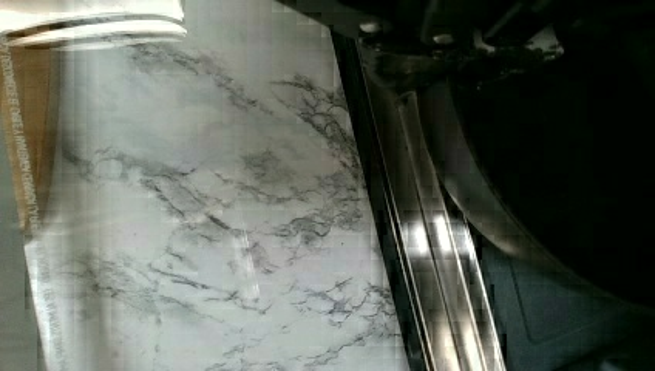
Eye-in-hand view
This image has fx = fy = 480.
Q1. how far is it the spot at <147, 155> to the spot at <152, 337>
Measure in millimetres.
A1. 79 mm

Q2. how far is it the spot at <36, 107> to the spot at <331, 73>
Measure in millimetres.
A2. 134 mm

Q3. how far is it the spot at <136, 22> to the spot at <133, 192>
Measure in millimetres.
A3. 78 mm

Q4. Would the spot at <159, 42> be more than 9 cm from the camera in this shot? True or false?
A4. True

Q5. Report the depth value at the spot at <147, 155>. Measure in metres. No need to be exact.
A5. 0.21 m

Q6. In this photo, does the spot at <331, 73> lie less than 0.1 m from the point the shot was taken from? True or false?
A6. False

